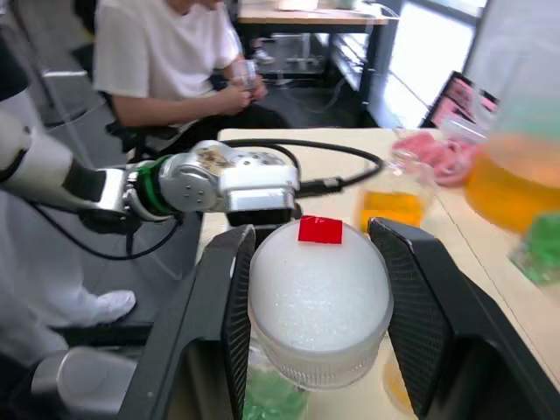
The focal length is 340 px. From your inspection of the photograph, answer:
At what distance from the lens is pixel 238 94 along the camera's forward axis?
1.012 meters

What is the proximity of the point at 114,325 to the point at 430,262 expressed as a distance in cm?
127.2

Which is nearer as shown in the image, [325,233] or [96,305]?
[325,233]

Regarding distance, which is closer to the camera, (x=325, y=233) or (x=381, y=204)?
(x=325, y=233)

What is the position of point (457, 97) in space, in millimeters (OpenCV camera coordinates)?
(587, -351, 1108)

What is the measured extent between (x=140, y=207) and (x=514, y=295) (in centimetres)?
46.3

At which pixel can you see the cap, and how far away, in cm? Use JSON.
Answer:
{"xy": [319, 303], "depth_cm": 8.2}

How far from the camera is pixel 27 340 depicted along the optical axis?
2.502ft

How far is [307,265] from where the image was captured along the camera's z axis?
89 mm

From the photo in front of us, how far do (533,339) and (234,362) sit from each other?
456 mm

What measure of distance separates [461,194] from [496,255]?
0.463 ft

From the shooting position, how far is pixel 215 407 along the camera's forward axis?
0.215 ft

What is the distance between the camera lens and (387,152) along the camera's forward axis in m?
0.696

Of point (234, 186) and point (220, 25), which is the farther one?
point (220, 25)

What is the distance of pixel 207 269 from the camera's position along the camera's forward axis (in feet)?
0.248

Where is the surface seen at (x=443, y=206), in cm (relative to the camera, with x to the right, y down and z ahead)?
(27.8, 0.1, 57.2)

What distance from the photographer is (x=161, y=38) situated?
37.33 inches

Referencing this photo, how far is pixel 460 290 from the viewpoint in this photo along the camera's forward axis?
0.066 meters
